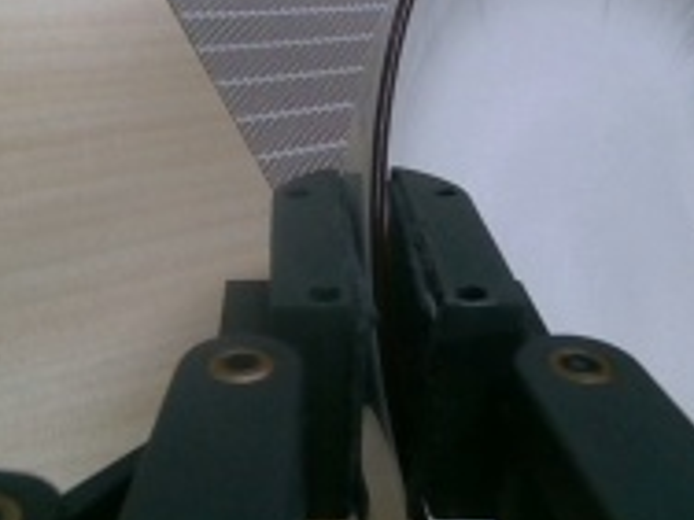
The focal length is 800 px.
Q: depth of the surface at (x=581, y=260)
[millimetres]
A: 194 mm from the camera.
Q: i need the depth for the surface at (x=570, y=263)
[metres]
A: 0.192 m or so.
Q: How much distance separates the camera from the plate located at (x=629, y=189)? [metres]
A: The plate located at (x=629, y=189) sits about 0.200 m away.
